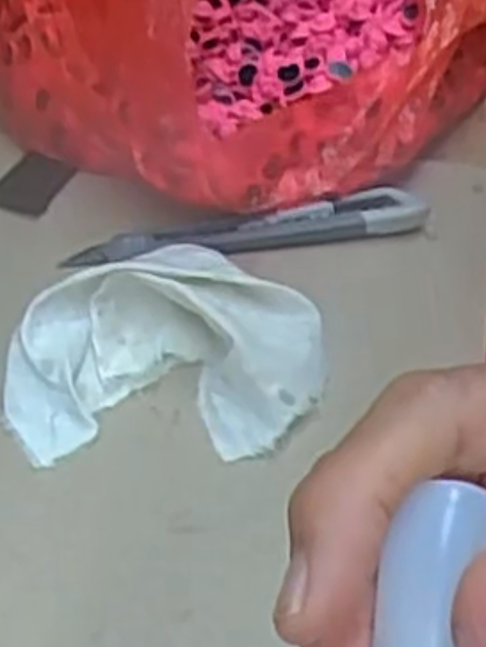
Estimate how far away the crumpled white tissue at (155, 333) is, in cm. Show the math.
Endpoints: (6, 356), (324, 356)
True span ≈ 10.6 cm
Apparent span = 324 - 6 = 318 px
Focal length ≈ 1140 px
Depth = focal length × true span / apparent span = 1140 × 10.6 / 318 = 38.0 cm
